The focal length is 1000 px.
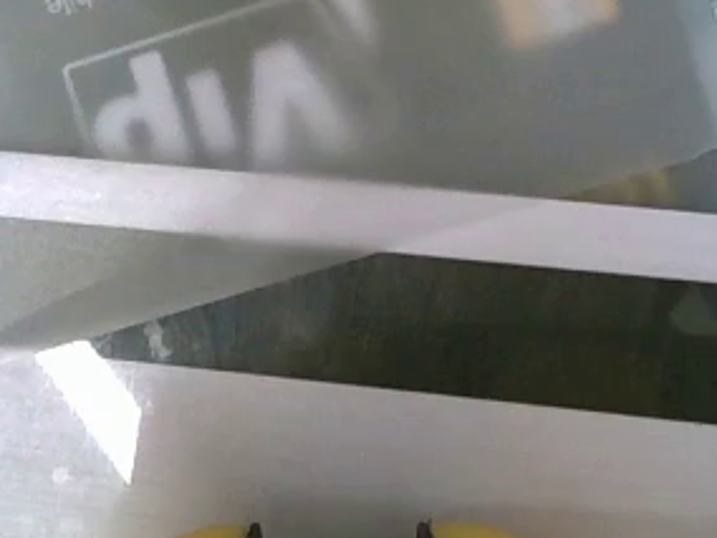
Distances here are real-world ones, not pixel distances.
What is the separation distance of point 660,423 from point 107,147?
0.198ft

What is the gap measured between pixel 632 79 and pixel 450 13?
1.9 centimetres

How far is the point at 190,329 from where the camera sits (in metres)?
0.095

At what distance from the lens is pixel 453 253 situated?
0.092 meters

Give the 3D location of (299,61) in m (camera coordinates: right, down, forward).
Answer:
(-0.006, -0.021, 0.100)

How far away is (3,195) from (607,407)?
0.061 metres

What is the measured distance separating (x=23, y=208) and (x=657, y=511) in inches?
2.60

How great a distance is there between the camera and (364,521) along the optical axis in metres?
0.095

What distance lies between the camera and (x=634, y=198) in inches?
3.91

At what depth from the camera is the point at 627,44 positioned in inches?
3.84

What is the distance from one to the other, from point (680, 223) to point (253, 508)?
0.048 metres

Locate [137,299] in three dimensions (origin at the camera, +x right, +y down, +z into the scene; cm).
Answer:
(-2.1, 0.3, 9.6)

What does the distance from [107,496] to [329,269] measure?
31 millimetres

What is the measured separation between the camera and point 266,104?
101mm

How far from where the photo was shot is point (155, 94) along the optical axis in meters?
0.101

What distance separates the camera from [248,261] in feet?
0.309

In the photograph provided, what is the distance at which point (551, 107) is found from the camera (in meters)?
0.099

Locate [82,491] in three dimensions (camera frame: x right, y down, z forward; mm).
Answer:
(-27, 22, 98)
